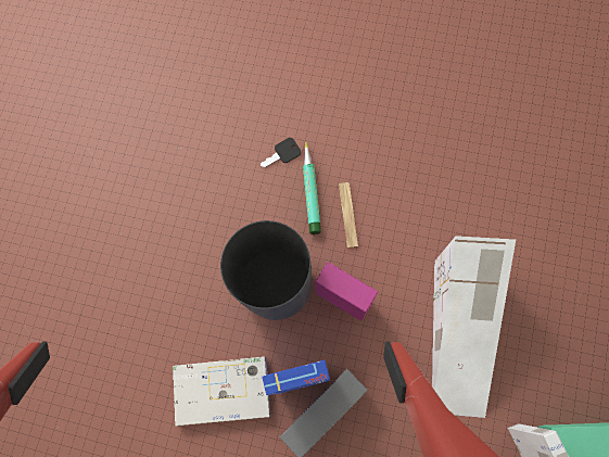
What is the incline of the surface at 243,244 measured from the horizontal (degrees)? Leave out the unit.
89
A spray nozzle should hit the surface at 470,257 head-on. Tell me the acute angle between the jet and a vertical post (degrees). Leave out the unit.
32
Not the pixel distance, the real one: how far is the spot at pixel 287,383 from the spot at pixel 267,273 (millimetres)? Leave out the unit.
169
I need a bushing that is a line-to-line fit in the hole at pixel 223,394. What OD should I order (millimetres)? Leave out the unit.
9
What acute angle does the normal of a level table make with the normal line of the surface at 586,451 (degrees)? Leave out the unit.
0
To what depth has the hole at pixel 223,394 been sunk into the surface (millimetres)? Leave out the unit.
5
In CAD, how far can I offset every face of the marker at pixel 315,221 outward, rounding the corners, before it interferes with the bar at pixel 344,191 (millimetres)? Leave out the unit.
26
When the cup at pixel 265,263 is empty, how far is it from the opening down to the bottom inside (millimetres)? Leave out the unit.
95
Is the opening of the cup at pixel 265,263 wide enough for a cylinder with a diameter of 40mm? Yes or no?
yes
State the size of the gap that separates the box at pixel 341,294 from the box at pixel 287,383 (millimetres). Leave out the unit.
61
